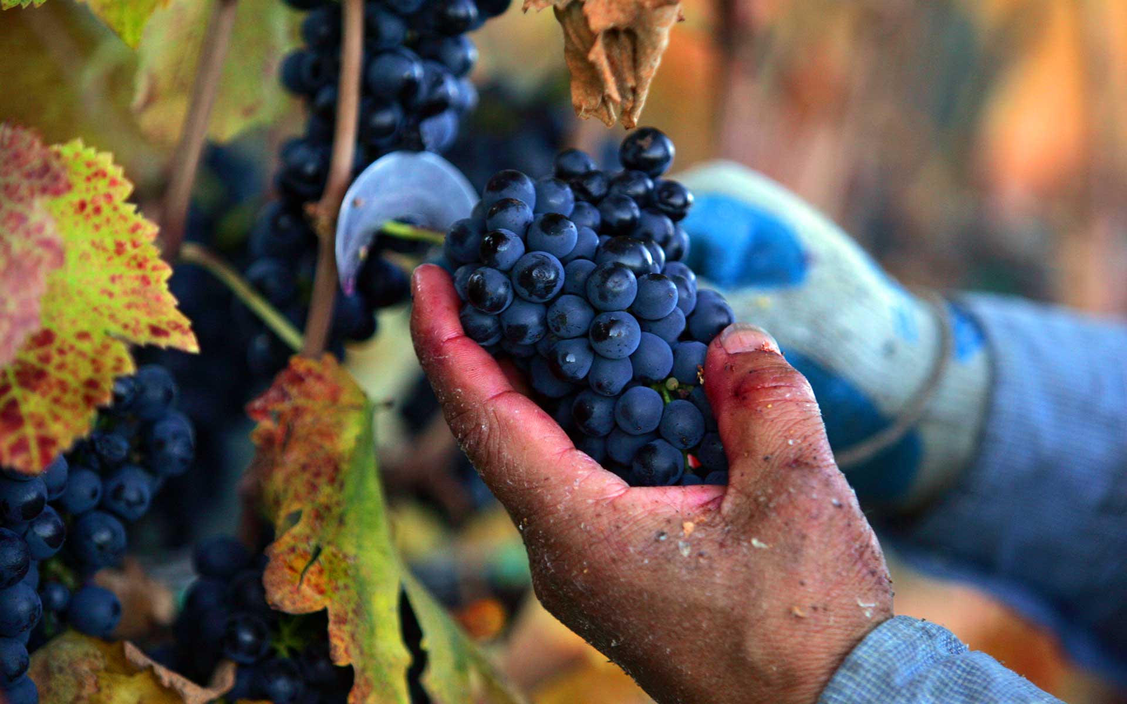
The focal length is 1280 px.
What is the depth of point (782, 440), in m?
0.32
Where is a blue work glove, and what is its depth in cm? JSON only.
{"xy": [847, 335], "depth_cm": 51.6}
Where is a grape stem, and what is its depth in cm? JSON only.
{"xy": [242, 292], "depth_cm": 40.3}
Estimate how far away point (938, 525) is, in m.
0.58
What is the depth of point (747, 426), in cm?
32.1
